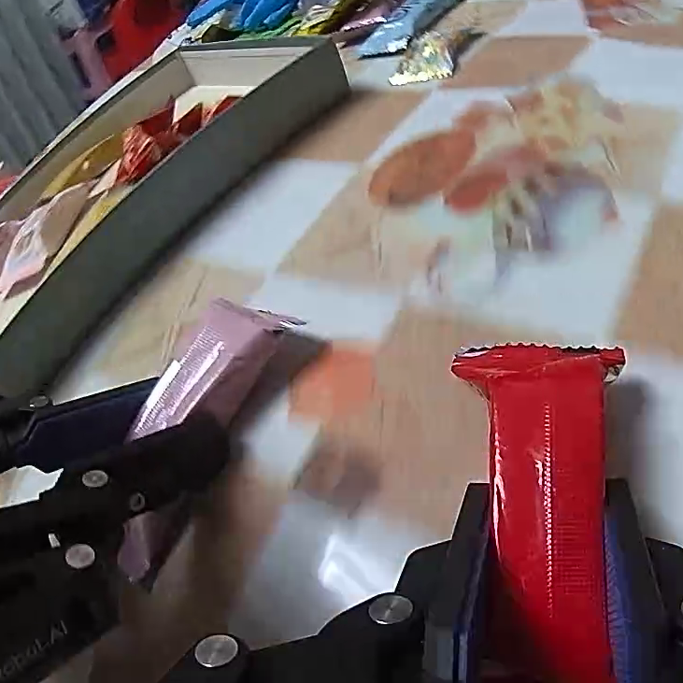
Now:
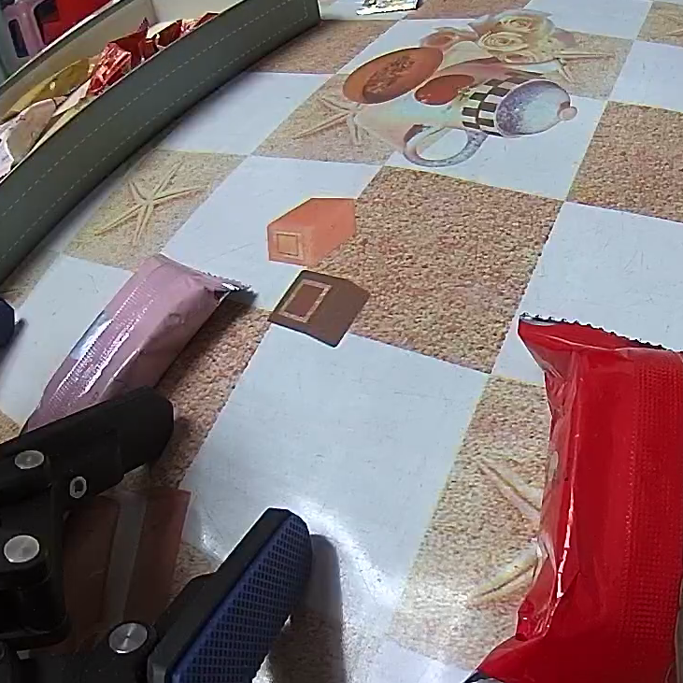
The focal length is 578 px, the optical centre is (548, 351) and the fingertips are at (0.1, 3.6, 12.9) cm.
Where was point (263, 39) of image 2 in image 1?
[290, 121]
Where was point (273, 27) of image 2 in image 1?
[298, 108]
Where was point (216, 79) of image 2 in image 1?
[241, 169]
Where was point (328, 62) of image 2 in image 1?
[356, 149]
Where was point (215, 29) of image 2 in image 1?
[236, 116]
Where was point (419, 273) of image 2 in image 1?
[439, 455]
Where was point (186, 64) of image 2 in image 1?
[209, 155]
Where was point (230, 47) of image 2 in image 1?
[254, 133]
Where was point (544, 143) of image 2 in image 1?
[583, 270]
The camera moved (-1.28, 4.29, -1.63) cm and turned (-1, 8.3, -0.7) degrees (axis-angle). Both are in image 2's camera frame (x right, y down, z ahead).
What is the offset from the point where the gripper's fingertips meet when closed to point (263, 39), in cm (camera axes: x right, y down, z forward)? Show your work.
In image 1: (290, 121)
Lens distortion: too large to triangulate
Depth by eye ≈ 23.4 cm
Right of the camera ≈ -14.3 cm
Down from the camera ≈ -15.7 cm
Offset = (right, down, depth) - fingertips = (-14.3, -15.7, 23.4) - (0.1, 3.6, 12.9) = (-14.4, -19.3, 10.5) cm
If I closed now, would that point be between the fingertips? no
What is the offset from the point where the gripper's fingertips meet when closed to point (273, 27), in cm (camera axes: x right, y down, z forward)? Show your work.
In image 1: (298, 108)
Lens distortion: too large to triangulate
Depth by eye ≈ 23.5 cm
Right of the camera ≈ -14.0 cm
Down from the camera ≈ -16.4 cm
Offset = (right, down, depth) - fingertips = (-14.0, -16.4, 23.5) - (0.1, 3.6, 12.9) = (-14.1, -20.0, 10.6) cm
If I closed now, would that point be between the fingertips? no
